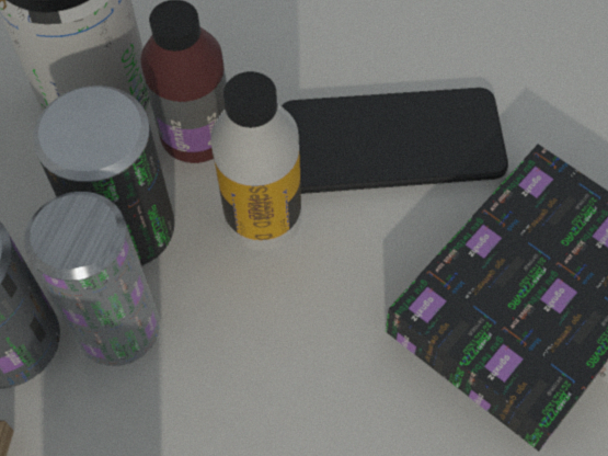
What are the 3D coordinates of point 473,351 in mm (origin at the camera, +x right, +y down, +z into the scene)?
(102, 74, 602)

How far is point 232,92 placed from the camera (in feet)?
1.862

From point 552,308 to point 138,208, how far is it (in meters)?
0.261

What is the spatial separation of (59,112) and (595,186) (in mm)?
342

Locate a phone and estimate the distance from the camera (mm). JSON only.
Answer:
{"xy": [398, 139], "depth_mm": 712}

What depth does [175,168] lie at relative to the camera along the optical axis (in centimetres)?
71.3

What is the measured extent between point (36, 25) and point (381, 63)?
0.260 meters

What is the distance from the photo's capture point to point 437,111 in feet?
2.371

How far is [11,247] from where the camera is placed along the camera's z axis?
0.552 metres

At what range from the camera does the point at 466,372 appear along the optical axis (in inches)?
23.69

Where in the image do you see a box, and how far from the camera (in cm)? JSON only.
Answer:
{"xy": [536, 294], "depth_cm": 61.9}

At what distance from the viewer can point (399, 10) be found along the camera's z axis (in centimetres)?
77.8

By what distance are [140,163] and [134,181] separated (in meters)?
0.012

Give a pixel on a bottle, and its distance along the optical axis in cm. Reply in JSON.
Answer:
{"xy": [183, 80], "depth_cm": 63.5}

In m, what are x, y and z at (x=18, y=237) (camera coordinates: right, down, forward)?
(-0.192, 0.006, 0.689)

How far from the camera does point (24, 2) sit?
60.2 cm

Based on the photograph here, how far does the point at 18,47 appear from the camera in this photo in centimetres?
65.2
